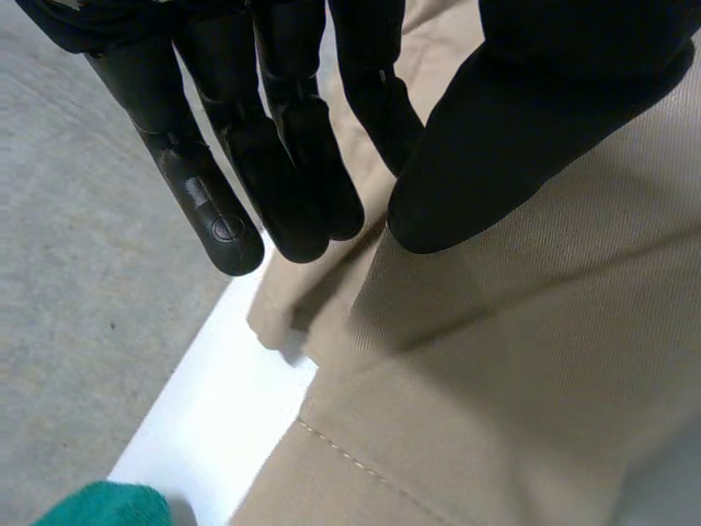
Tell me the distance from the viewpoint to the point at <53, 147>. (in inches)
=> 20.1 inches.
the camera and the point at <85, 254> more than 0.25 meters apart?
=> Yes.
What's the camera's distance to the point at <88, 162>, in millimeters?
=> 529 millimeters.
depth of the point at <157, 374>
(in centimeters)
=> 58.2 centimeters.
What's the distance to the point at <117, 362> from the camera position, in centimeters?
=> 55.9 centimeters.
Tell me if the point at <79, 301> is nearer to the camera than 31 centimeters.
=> No.
